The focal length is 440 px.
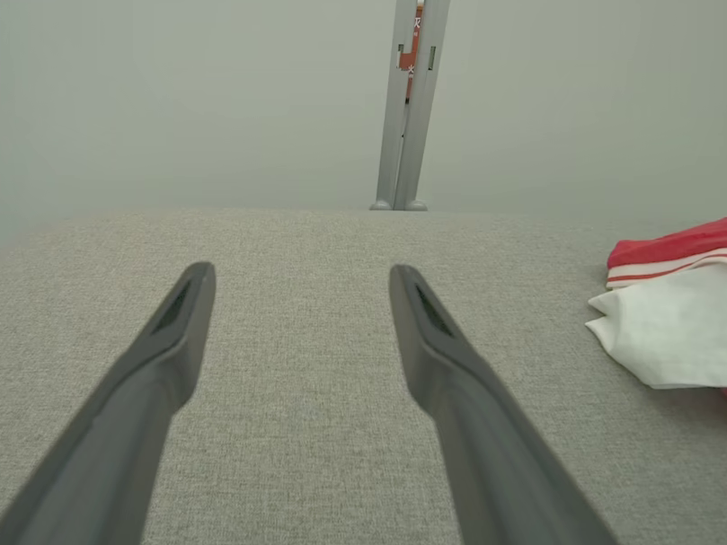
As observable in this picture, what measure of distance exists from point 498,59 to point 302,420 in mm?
674

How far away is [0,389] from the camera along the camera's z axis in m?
0.223

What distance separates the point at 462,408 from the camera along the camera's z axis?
7.4 cm

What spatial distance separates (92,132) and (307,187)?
0.372m

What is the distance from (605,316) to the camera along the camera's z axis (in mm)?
331

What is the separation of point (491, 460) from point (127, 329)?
27.0 cm

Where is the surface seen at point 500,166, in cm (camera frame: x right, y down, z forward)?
(23.5, -18.7, 80.9)

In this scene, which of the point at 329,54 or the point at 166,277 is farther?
the point at 329,54

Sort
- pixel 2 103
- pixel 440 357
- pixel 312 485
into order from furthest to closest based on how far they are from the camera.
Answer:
pixel 2 103, pixel 312 485, pixel 440 357

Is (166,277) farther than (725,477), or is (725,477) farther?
(166,277)

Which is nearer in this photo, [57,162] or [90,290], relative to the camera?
[90,290]

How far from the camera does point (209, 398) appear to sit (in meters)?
0.235

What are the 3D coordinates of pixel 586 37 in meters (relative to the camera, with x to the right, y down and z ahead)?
(0.340, -0.363, 0.714)

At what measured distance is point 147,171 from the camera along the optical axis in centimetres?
69.8

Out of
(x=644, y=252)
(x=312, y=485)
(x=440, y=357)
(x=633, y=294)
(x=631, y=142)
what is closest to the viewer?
(x=440, y=357)

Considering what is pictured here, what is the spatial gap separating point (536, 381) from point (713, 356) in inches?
3.22

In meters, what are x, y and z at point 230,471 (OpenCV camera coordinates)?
(-0.063, 0.095, 0.204)

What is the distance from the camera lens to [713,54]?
766 mm

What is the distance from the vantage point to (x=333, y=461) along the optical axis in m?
0.216

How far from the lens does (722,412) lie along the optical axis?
27.0cm

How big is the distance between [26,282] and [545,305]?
1.302 ft

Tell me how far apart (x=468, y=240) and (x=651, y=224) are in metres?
0.228

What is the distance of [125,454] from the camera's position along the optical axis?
0.198 ft
